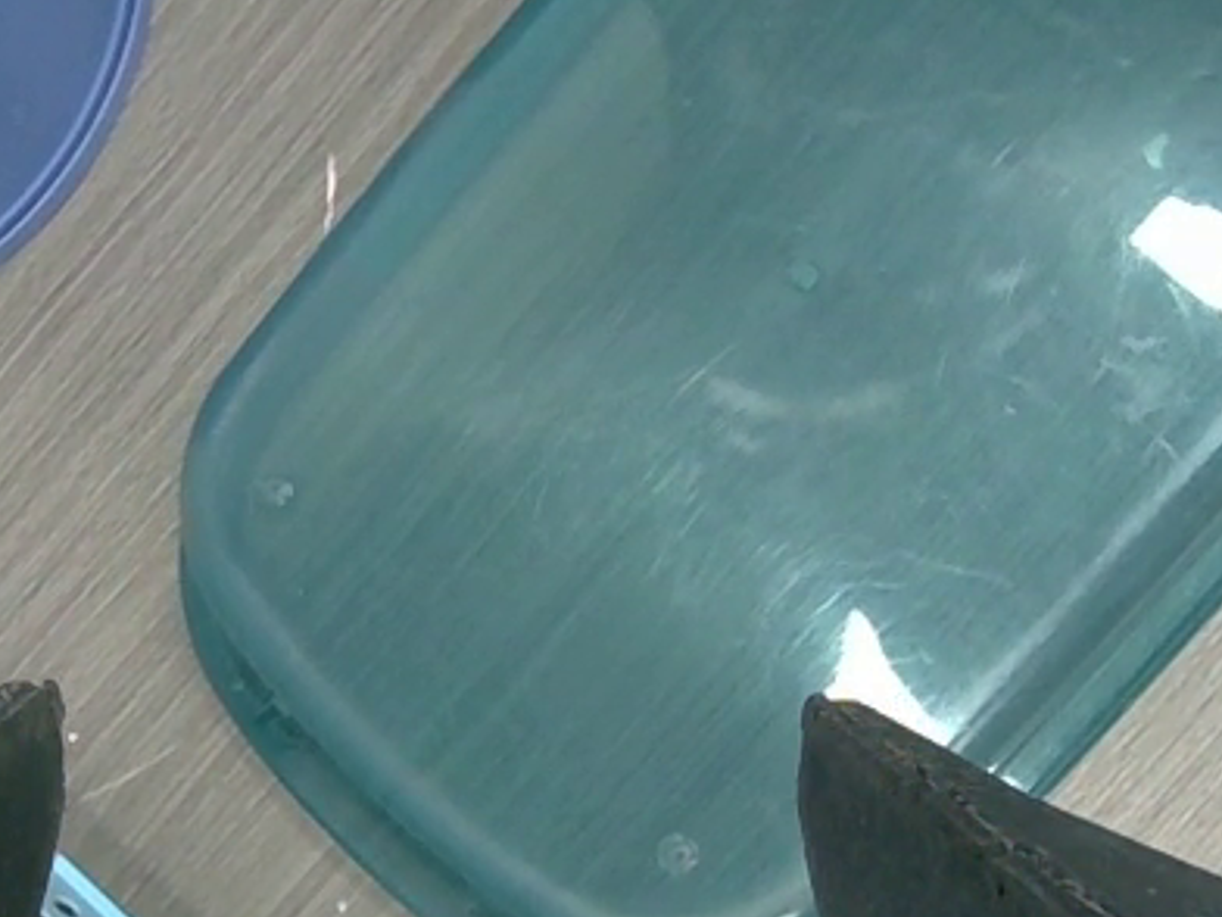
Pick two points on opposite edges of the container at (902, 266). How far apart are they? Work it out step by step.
Physical size: about 26.1 cm
Edge pixels: (509, 22), (1193, 628)
Size in pixels = sqrt((1193 - 509)^2 + (628 - 22)^2) = 914 px
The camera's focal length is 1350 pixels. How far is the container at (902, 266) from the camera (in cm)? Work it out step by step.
Depth = focal length * physical size / size in pixels = 1350 * 26.1 / 914 = 38.6 cm
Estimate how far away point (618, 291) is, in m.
0.402
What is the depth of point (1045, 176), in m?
0.378
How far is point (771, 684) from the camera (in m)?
0.379
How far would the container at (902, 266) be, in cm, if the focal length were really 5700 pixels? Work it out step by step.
Depth = focal length * physical size / size in pixels = 5700 * 26.1 / 914 = 162.8 cm
